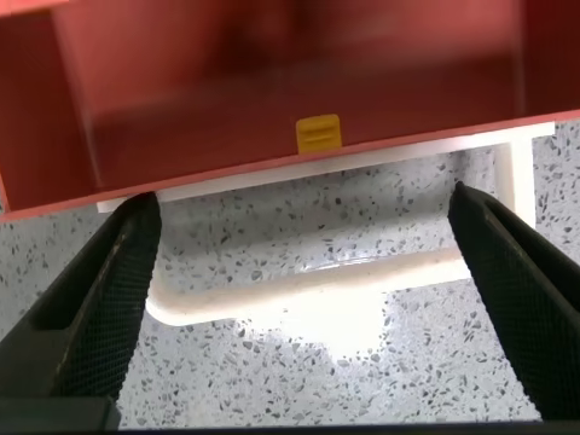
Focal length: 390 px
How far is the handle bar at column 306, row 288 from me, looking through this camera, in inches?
6.0 inches
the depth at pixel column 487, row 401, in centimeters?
20.5 centimeters
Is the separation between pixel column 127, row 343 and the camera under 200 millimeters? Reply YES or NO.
YES
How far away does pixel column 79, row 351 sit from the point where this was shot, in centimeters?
6.7 centimeters
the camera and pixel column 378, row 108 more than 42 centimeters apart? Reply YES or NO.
NO
